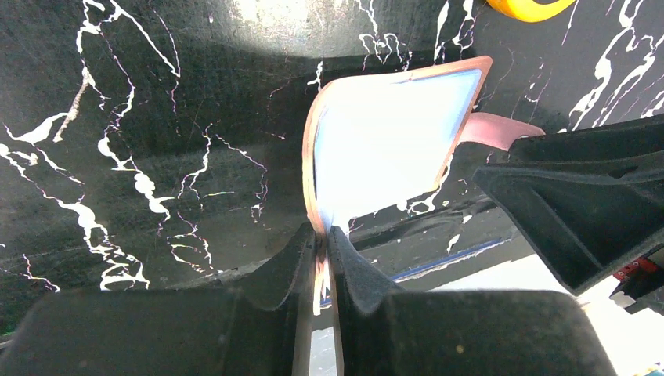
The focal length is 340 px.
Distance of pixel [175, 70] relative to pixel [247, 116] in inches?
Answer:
1.5 inches
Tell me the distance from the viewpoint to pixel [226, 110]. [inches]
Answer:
6.2 inches
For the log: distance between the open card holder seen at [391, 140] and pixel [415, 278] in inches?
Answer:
8.3 inches
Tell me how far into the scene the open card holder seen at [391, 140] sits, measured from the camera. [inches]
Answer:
7.7 inches
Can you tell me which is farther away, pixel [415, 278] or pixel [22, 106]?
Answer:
pixel [415, 278]
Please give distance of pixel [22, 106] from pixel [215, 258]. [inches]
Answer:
5.2 inches
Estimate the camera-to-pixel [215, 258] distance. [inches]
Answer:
8.9 inches
